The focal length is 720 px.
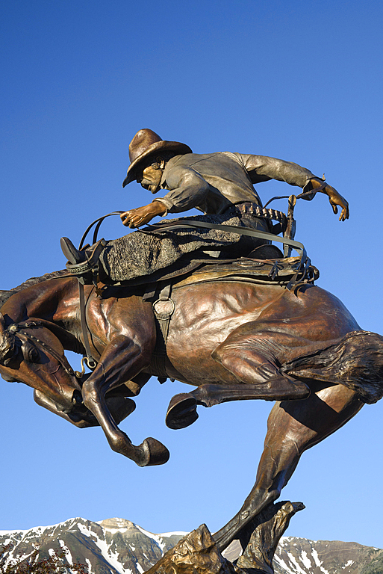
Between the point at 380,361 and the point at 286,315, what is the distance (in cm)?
74

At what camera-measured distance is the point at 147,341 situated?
5.15m

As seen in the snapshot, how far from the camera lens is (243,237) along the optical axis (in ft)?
18.0

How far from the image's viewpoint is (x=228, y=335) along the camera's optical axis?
507 centimetres

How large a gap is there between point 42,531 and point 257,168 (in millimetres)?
10472

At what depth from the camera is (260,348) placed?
15.7ft

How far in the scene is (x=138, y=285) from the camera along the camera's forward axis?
5398 millimetres

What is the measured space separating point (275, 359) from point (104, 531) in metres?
10.7

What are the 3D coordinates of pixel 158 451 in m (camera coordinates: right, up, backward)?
(-0.22, -1.07, -4.75)

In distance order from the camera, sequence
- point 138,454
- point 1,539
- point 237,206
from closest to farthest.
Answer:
point 138,454, point 237,206, point 1,539

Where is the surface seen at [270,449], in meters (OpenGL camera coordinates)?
(0.56, -1.15, -5.16)

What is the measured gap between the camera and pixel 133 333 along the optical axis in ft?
16.8

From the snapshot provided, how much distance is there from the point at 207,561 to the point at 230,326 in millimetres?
1597

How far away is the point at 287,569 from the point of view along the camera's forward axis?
42.2 ft

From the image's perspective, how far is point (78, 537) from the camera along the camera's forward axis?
44.1 feet

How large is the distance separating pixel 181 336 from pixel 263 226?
3.71 feet

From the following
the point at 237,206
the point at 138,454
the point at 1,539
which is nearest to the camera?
the point at 138,454

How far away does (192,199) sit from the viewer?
518 centimetres

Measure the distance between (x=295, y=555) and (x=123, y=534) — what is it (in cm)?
332

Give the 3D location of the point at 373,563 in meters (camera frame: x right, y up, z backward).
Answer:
(2.99, -4.54, -12.03)

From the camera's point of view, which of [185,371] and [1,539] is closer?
[185,371]

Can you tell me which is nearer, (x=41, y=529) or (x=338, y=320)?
(x=338, y=320)

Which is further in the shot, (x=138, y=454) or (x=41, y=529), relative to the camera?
(x=41, y=529)
